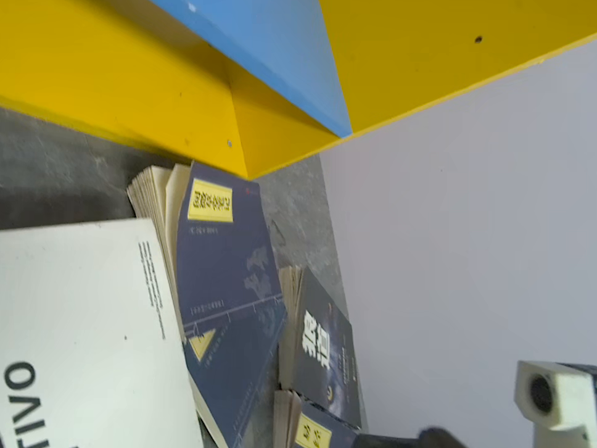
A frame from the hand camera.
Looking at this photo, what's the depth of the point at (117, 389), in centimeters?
Approximately 22.7cm.
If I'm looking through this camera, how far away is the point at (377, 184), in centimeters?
Approximately 84.5cm.
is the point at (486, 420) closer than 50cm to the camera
Nope.
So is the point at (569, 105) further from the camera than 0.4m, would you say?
Yep.
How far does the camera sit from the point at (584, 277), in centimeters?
Approximately 71.3cm.
